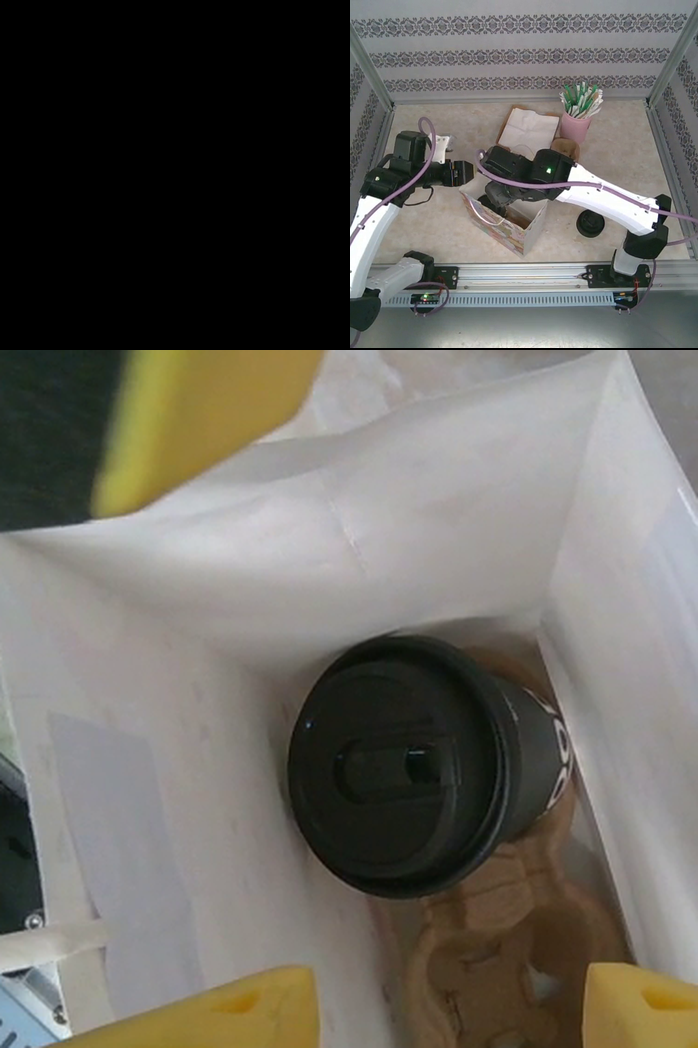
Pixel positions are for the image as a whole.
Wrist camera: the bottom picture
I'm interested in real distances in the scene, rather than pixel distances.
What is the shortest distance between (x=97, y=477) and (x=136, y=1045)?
5.8 cm

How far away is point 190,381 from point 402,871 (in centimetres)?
17.9

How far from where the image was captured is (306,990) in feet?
0.294

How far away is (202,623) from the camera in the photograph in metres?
0.195

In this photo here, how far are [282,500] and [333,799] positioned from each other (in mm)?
113

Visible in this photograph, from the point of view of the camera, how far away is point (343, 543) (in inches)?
6.80

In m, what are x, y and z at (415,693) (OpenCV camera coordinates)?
(0.021, -0.002, 0.227)

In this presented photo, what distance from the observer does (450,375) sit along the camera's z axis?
1.322 ft

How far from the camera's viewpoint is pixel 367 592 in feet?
0.672

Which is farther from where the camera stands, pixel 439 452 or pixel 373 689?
pixel 373 689

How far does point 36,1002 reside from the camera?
0.398 m

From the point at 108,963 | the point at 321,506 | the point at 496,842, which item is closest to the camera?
the point at 108,963

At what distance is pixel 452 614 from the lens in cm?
24.1

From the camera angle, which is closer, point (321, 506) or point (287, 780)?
point (321, 506)

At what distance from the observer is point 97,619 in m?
0.157

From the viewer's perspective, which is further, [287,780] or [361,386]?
[361,386]

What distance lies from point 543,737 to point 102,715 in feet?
0.589

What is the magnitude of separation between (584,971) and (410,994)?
8.6cm

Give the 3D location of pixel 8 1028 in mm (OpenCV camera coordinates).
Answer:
(-178, 173, 400)

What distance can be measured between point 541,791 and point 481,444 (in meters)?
0.172

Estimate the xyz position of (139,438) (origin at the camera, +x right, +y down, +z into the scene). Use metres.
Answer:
(-0.021, -0.027, 0.079)

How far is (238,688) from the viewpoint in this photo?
0.741 feet

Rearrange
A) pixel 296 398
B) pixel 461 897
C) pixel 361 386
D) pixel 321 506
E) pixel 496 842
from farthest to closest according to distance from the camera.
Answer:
pixel 361 386 > pixel 461 897 > pixel 496 842 > pixel 321 506 > pixel 296 398
